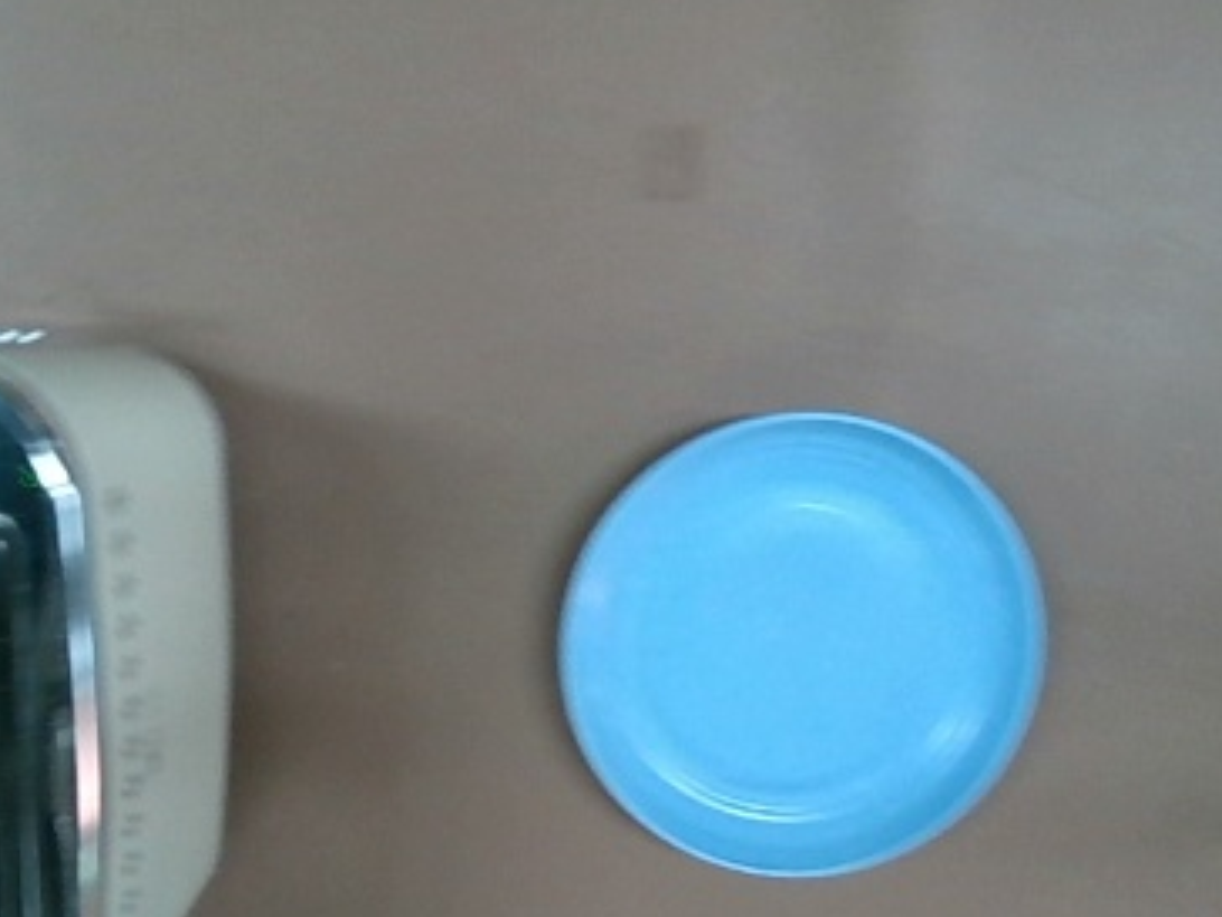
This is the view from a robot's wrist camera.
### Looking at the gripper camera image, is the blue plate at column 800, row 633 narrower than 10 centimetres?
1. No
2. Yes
1

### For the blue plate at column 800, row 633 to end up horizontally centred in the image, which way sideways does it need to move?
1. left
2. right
1

